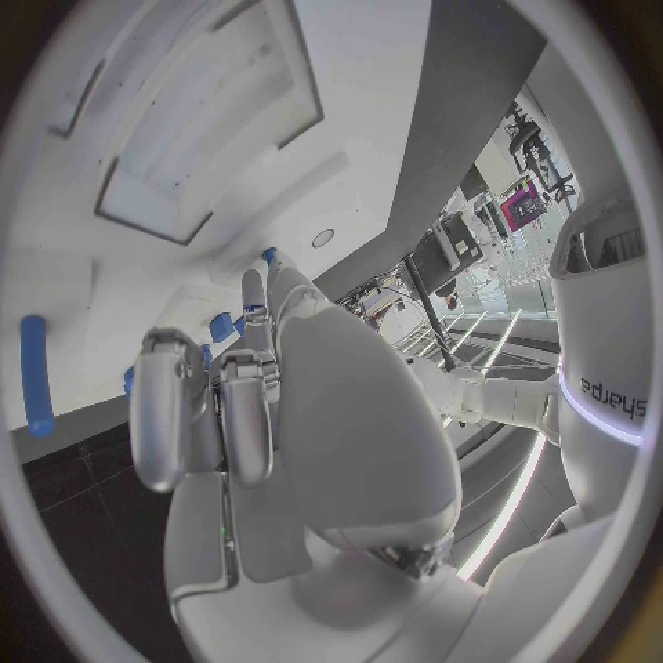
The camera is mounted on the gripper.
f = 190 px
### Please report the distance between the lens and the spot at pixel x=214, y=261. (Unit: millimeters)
105 mm.

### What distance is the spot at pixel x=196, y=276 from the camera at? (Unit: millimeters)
106 mm.

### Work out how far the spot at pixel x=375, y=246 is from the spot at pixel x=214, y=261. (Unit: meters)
0.259 m.

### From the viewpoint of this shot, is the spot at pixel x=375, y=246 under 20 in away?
Yes.

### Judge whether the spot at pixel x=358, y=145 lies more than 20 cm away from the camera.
No.

